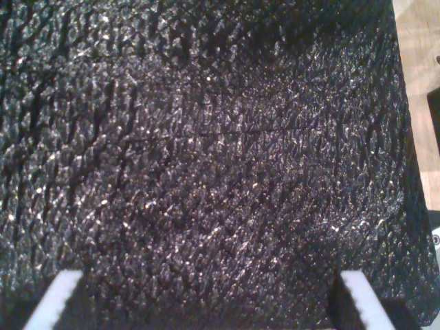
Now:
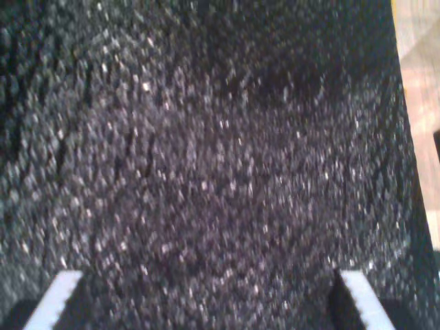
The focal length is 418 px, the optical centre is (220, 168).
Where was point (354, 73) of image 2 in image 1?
[348, 28]
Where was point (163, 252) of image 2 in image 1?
[147, 207]
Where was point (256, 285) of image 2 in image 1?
[244, 241]
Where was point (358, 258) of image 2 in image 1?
[350, 214]
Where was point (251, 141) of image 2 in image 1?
[240, 97]
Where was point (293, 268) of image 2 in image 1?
[283, 223]
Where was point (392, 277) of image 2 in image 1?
[385, 234]
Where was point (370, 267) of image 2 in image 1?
[362, 224]
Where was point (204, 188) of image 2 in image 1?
[191, 144]
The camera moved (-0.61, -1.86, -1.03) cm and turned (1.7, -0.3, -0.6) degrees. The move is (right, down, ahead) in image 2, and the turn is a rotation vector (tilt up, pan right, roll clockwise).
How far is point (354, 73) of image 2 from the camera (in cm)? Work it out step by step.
Same point in image 1: (348, 28)
Lens distortion: small
Without the rotation = (348, 28) rotated by (-1.7, 0.3, 0.6) degrees = (351, 43)
Disparity in y = 43 - 73 = -30 px
Pixels from centre = 43 - 168 = -125 px
Depth = (focal length · move down - pixels from centre · move ahead) / disparity = (418 · (-1.86) - (-125) · (-1.03)) / (-30) = (-777.48 - 128.75) / (-30) = -906.23 / (-30) = 30.2 cm
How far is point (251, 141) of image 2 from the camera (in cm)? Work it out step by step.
Same point in image 1: (240, 97)
Lens distortion: small
Without the rotation = (240, 97) rotated by (-1.7, 0.3, 0.6) degrees = (243, 110)
Disparity in y = 110 - 141 = -31 px
Pixels from centre = 110 - 168 = -58 px
Depth = (focal length · move down - pixels from centre · move ahead) / disparity = (418 · (-1.86) - (-58) · (-1.03)) / (-31) = (-777.48 - 59.74) / (-31) = -837.22 / (-31) = 27.0 cm
